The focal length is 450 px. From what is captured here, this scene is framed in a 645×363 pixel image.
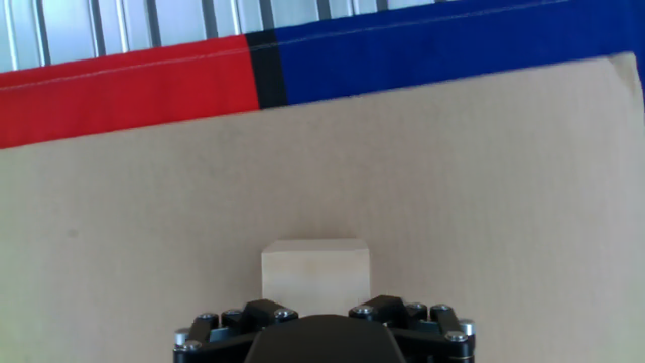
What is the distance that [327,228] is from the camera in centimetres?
31.8

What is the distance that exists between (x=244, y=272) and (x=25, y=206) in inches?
6.30

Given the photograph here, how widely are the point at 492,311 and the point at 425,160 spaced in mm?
115

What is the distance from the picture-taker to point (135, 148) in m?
0.318

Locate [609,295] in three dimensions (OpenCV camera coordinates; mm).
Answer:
(198, 76, 320)

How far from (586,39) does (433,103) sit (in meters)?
0.115

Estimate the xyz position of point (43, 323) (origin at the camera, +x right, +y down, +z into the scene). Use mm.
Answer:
(-200, 95, 322)

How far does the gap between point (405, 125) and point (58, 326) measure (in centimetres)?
28.1

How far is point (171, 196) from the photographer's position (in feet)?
1.044

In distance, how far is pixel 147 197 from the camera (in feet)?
1.045

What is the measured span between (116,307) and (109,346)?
0.028 meters

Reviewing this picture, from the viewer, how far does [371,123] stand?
31.6 cm

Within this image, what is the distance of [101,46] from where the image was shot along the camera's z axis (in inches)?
12.59

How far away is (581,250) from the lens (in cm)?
31.8

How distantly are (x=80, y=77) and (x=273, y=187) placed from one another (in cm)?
15.5

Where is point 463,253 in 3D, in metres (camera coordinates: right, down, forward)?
(0.095, 0.046, 0.318)

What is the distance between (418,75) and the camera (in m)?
0.318

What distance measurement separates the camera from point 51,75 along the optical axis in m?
0.319
